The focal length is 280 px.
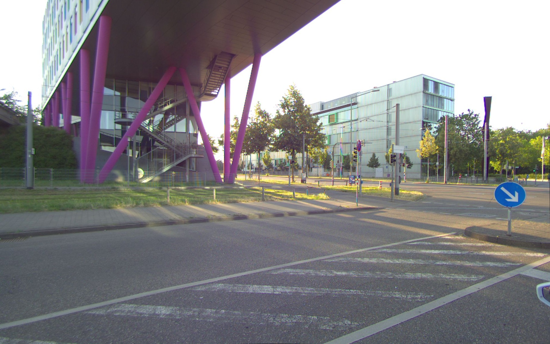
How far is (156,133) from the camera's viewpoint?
31172mm

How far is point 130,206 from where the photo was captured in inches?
433

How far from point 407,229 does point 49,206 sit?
38.9ft

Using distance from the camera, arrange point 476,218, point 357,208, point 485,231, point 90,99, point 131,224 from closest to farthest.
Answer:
point 485,231 → point 131,224 → point 476,218 → point 357,208 → point 90,99

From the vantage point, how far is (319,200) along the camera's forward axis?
49.1ft

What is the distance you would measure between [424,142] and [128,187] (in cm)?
3773

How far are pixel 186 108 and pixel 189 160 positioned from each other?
6.62 m

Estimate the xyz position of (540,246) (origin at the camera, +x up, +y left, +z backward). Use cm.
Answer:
(-151, -572, -611)

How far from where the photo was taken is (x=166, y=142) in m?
31.7

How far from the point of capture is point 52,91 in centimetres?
4280

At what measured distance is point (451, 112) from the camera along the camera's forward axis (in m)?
69.5

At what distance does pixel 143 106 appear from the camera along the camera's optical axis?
28126 millimetres

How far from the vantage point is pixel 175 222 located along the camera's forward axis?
8.87 metres

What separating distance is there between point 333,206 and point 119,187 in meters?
16.3

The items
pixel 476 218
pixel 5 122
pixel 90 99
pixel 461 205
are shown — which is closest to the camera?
pixel 476 218

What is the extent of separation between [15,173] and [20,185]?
33.3 feet

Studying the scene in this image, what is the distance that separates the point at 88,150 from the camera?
23618 millimetres

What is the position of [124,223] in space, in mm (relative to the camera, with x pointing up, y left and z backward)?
(-1385, 4429, -8187)

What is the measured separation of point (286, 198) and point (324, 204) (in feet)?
8.55

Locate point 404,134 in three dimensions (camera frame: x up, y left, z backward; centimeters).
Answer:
(1034, -3488, -7739)

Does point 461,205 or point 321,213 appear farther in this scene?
point 461,205

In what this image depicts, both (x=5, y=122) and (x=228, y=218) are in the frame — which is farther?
(x=5, y=122)

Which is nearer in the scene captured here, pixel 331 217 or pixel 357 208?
pixel 331 217
